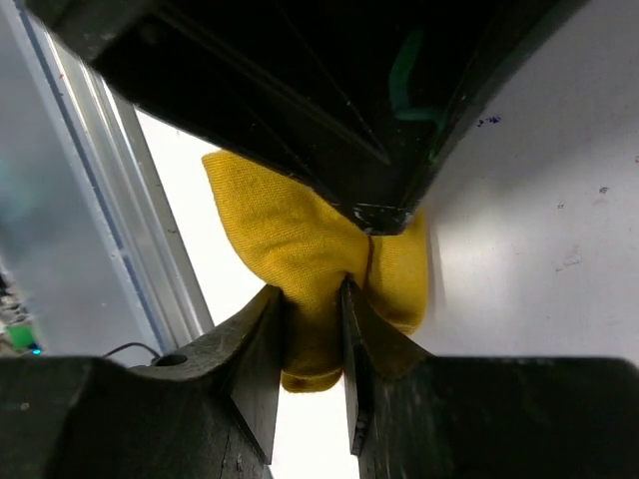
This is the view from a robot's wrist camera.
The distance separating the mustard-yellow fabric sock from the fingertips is 3cm.
